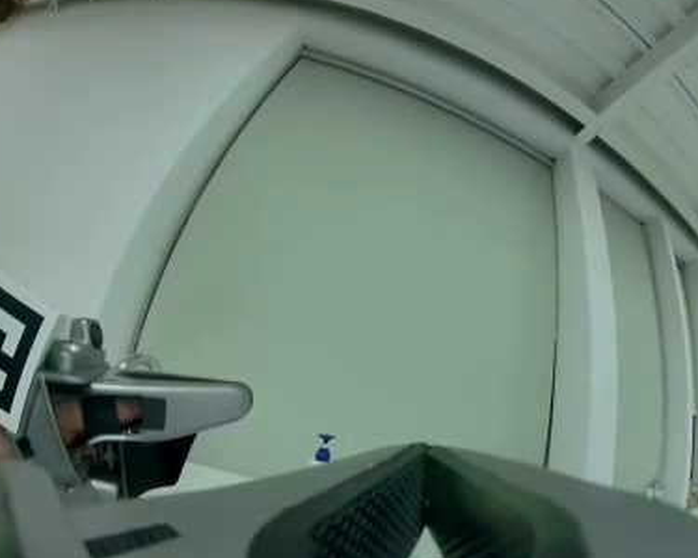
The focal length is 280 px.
Which one is closer up, pixel x=473, y=196 or pixel x=200, y=146?

pixel x=200, y=146

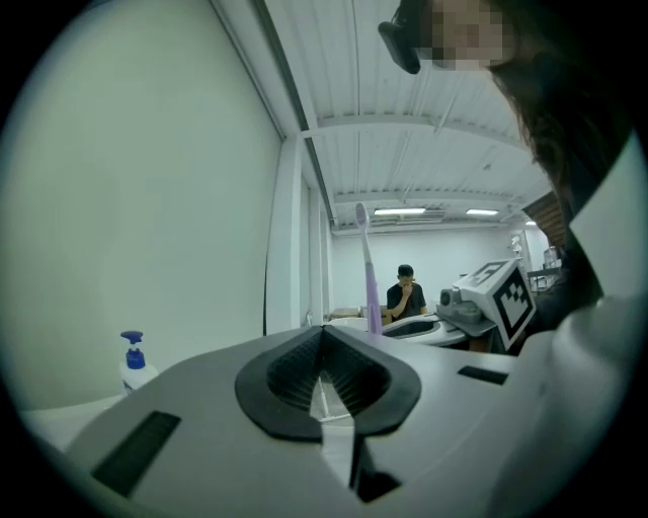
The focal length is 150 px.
Which one is closer up, pixel x=292, y=175 or pixel x=427, y=238?

pixel x=292, y=175

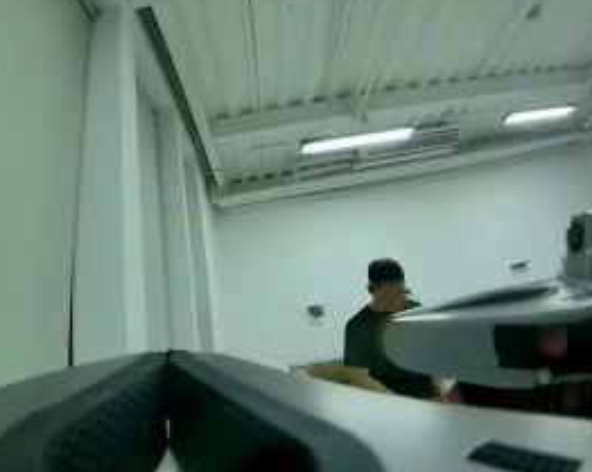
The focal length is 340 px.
Which one is closer up, pixel x=150, y=147 or pixel x=204, y=319?

pixel x=150, y=147

